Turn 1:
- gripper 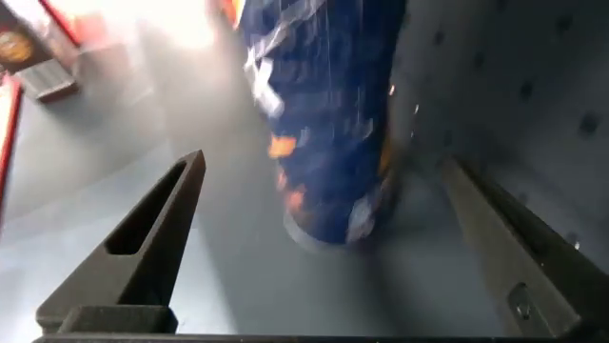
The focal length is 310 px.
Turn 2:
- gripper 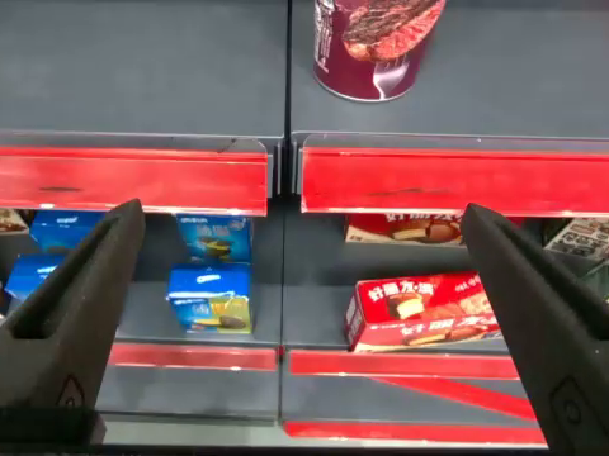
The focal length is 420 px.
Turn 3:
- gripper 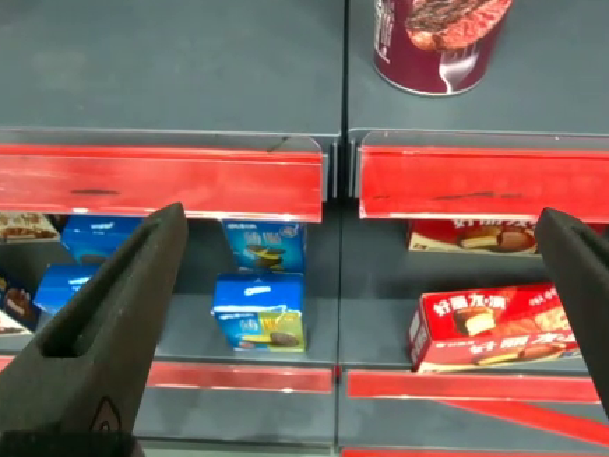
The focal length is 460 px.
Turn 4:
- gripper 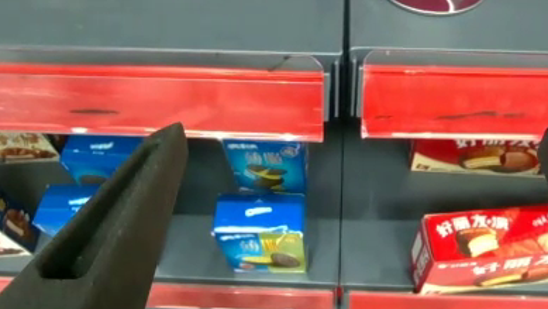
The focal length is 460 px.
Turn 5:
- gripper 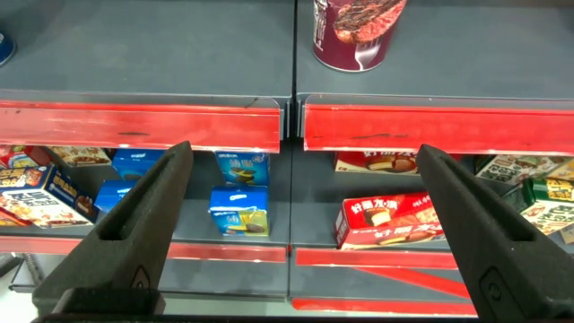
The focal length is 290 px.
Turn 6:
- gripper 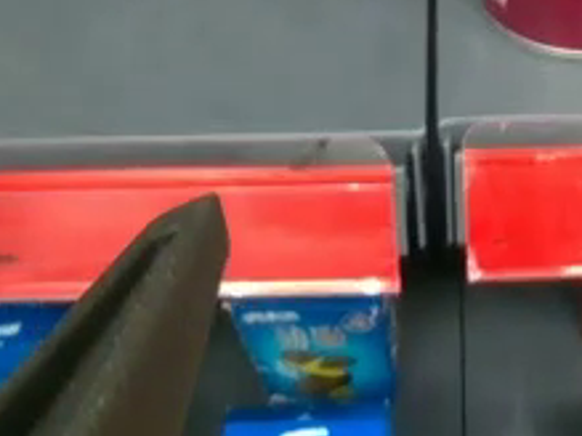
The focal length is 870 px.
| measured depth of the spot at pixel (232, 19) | 30.3 centimeters |
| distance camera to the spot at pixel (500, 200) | 25.0 centimeters |
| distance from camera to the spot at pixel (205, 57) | 29.2 centimeters |
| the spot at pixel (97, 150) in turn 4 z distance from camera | 55.9 centimeters |
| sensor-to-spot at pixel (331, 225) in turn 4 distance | 61.6 centimeters |
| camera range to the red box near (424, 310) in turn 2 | 50.9 centimeters |
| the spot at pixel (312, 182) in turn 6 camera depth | 25.6 centimeters |
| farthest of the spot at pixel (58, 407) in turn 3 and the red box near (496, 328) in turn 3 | the red box near (496, 328) in turn 3 |
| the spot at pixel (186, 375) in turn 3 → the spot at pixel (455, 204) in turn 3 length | 46.7 centimeters |
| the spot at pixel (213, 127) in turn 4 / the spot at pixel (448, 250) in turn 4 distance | 33.0 centimeters |
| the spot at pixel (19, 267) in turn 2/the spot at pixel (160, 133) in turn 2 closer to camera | the spot at pixel (160, 133) in turn 2 |
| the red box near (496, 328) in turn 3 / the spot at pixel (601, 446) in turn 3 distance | 55.7 centimeters |
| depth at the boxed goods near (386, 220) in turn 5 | 49.6 centimeters |
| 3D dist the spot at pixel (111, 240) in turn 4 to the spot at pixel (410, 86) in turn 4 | 18.5 centimeters |
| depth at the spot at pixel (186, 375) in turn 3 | 59.6 centimeters |
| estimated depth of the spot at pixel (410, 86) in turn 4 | 23.3 centimeters |
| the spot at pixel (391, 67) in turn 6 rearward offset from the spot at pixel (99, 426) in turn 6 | 18.3 centimeters |
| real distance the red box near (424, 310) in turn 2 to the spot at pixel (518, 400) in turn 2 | 53.7 centimeters |
